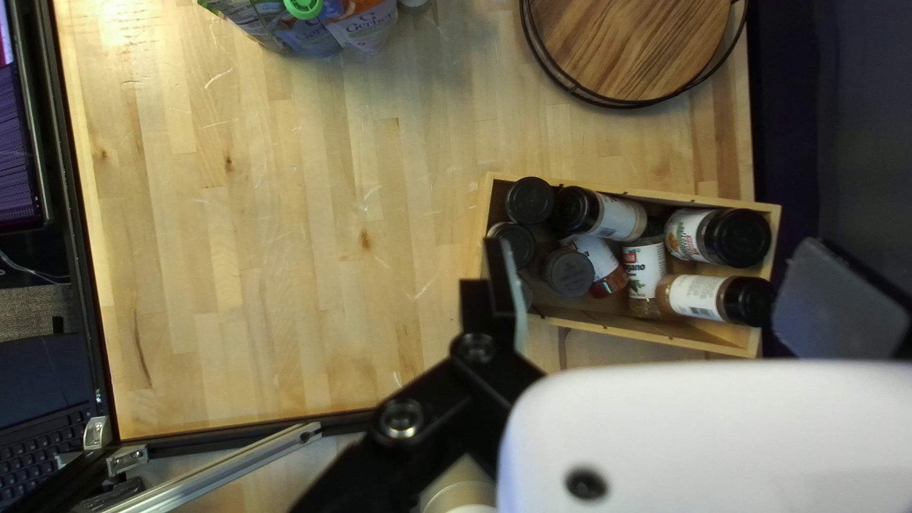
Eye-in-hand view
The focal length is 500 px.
What distance is there between the black-lidded jar at (596, 214) and the round wooden tray at (622, 50), in centimeters? Approximately 20.8cm.
The black-lidded jar at (596, 214) width, in centimeters? Approximately 4.1cm.
how far away is the dark keyboard at (49, 437) from the bottle at (717, 298)
Give it in centimeters. Approximately 93.2cm.
